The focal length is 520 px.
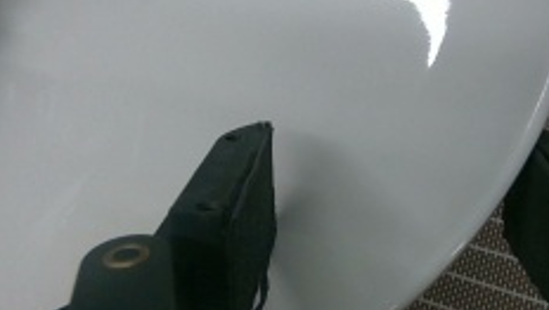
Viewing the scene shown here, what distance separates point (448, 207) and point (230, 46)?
6.2 cm

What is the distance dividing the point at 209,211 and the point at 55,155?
2.88 inches

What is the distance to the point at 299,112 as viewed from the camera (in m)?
0.099

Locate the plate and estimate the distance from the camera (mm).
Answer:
(199, 22), 125 mm

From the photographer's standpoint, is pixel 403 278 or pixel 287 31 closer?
pixel 403 278

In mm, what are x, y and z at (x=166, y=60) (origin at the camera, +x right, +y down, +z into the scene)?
(-25, -23, 126)

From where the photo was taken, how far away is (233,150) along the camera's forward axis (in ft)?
0.281

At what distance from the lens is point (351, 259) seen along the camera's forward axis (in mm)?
85

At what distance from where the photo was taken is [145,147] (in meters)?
0.119

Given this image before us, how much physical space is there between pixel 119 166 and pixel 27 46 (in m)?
0.054

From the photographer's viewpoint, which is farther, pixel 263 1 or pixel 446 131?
pixel 263 1

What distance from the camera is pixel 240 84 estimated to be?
11.0 cm

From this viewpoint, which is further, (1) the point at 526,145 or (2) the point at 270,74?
(2) the point at 270,74

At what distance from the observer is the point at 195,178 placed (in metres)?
0.078

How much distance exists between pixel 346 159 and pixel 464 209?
0.023m

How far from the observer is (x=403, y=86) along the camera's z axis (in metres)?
0.089

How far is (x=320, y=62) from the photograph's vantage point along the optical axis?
100mm

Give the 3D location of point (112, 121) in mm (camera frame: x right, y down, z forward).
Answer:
(-37, -8, 126)
